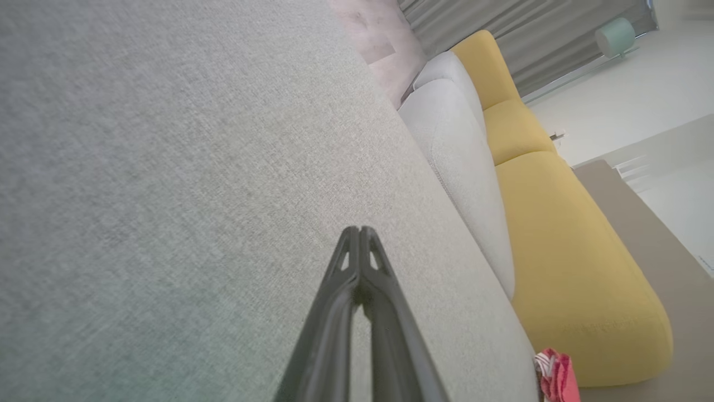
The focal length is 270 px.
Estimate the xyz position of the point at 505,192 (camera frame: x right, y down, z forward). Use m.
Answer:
(0.733, -0.102, 1.340)

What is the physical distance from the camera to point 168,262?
0.115 m

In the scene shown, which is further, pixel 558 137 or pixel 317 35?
pixel 558 137

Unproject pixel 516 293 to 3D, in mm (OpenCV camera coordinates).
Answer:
(508, 256, 856)

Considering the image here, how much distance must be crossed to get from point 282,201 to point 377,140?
0.156 m

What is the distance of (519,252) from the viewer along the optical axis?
3.221 ft

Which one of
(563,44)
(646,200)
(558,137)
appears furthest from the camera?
(563,44)

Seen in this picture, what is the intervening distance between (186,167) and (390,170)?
0.195 m

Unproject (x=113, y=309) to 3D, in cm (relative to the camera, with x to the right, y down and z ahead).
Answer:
(-9.2, 3.6, 9.9)

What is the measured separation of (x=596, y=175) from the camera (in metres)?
1.512

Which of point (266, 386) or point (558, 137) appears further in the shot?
point (558, 137)

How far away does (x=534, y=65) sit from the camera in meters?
2.978

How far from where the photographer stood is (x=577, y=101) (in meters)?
2.329

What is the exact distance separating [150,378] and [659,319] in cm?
101.4

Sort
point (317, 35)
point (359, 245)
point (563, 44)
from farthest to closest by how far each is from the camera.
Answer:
point (563, 44) → point (317, 35) → point (359, 245)

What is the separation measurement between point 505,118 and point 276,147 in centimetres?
234.0

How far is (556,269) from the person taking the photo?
84.4 centimetres

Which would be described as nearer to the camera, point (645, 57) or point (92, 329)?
point (92, 329)

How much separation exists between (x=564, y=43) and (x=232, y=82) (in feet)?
12.757

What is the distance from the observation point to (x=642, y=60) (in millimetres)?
2221

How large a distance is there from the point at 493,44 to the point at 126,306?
301.1cm

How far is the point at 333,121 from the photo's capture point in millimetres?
233

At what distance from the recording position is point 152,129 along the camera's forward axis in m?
0.124
